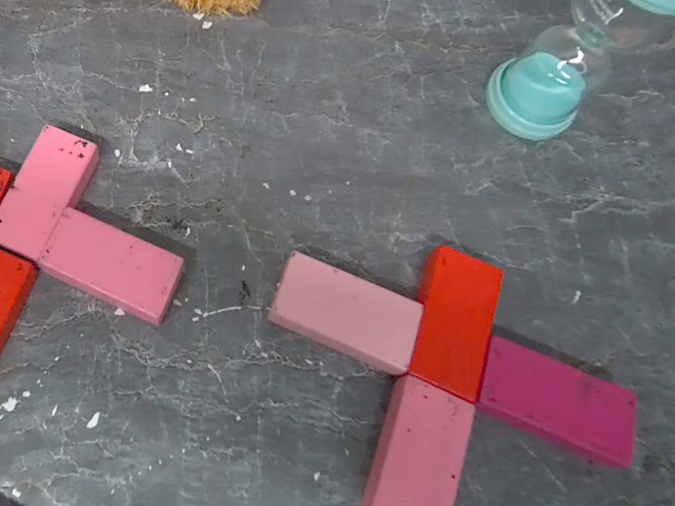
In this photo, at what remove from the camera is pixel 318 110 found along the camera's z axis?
0.308 metres

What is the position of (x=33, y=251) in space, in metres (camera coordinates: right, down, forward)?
(-0.134, 0.000, 0.232)

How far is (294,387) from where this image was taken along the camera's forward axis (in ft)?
0.859

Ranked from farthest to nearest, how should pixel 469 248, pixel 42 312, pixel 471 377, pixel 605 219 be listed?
pixel 605 219 > pixel 469 248 > pixel 471 377 > pixel 42 312

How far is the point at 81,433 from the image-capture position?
0.230 metres

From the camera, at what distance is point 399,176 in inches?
12.11

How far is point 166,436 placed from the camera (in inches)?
9.46

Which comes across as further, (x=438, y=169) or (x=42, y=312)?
(x=438, y=169)

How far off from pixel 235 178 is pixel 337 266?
0.063 metres

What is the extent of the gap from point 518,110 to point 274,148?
0.404ft

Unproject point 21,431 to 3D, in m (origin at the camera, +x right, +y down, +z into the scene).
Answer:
(-0.132, 0.072, 0.224)

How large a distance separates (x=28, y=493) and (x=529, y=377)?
21.2 centimetres

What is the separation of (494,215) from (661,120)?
109 millimetres

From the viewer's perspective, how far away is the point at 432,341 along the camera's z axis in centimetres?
26.9

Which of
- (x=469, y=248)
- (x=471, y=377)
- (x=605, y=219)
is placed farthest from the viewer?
(x=605, y=219)

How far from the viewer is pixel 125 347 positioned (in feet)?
0.806

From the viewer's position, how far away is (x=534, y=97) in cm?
31.7

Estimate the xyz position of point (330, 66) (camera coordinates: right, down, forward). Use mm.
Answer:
(-6, -94, 318)

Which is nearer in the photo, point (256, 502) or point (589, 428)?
point (256, 502)

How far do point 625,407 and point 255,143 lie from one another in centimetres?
18.8

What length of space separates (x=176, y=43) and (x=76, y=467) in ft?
0.672

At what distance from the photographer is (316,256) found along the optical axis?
0.927 feet

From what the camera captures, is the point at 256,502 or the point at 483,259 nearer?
the point at 256,502
